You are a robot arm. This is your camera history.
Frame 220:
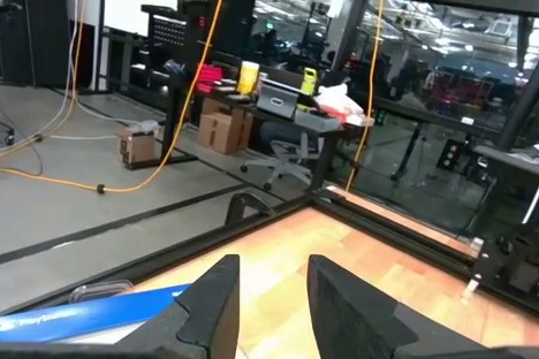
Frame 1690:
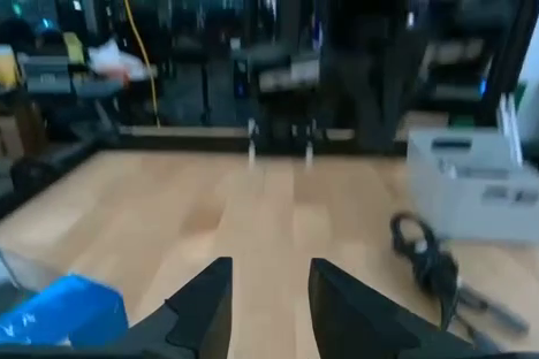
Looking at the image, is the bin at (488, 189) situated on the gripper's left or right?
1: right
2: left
1: right
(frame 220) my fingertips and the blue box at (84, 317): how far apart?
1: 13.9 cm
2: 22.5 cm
2: 22.5 cm
